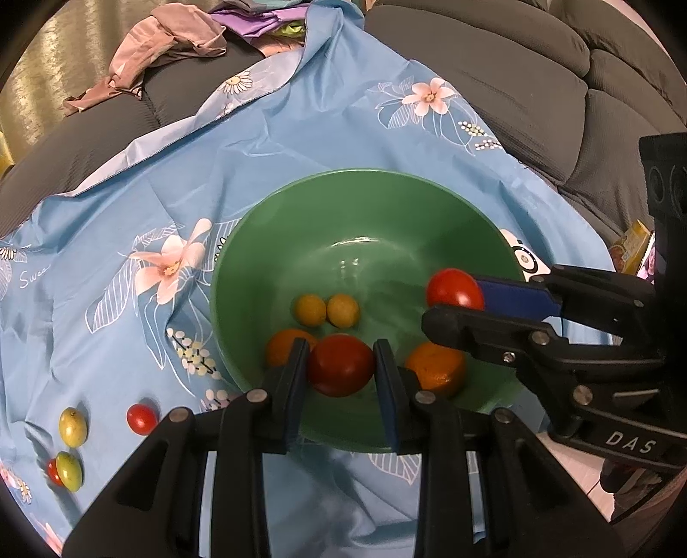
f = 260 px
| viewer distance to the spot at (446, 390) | 14.8 centimeters |
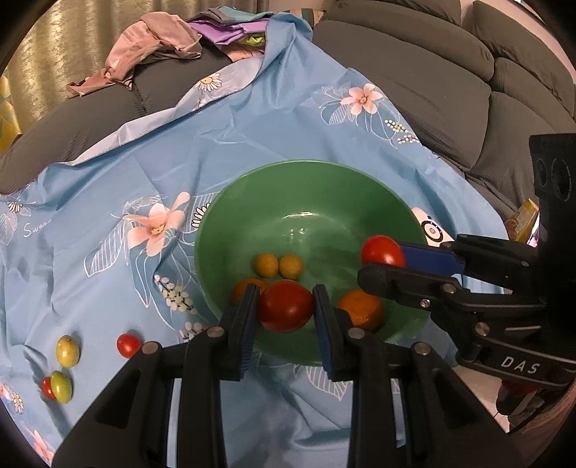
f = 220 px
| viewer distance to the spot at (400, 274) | 9.5 centimeters |
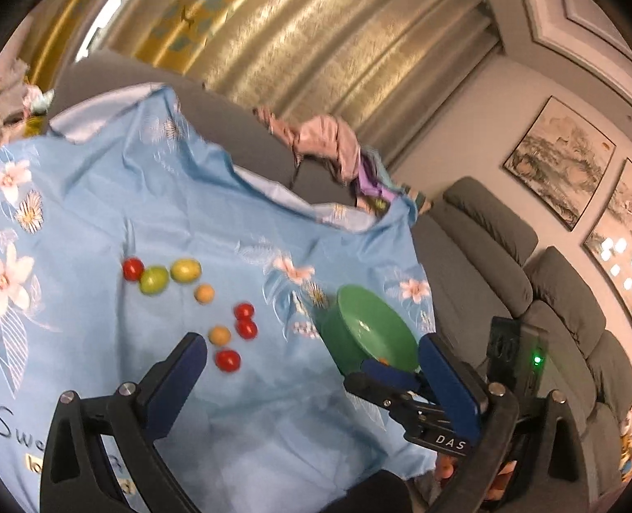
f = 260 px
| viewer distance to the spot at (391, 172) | 161.5 centimeters |
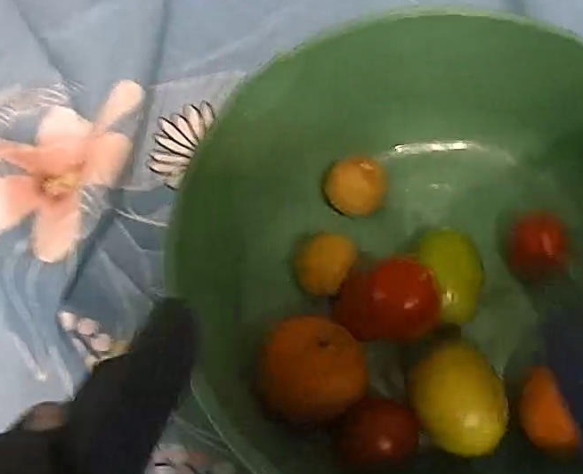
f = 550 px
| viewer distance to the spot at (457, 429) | 17.7 centimeters |
